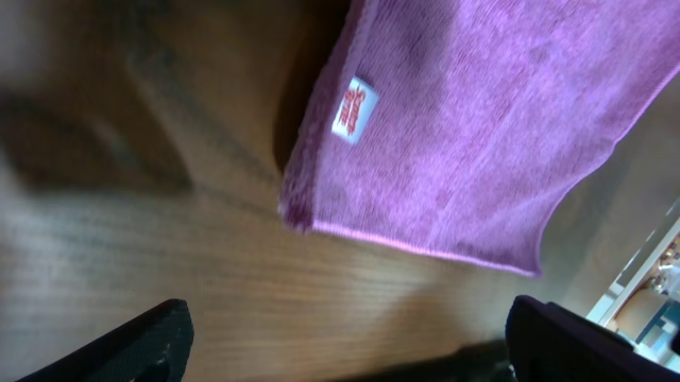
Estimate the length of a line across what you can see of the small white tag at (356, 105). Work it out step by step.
True size ≈ 2.1 cm
Edges: (342, 137), (366, 85)
Size in the image = √((366 - 342)² + (137 - 85)²) = 57 px
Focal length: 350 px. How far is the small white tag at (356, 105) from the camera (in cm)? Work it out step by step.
Depth = focal length × true size / size in the image = 350 × 2.1 / 57 = 12.9 cm
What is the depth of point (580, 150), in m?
0.27
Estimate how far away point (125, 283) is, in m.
0.12
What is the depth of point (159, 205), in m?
0.12
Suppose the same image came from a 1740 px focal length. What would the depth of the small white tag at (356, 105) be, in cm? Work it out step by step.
Depth = focal length × true size / size in the image = 1740 × 2.1 / 57 = 64.1 cm
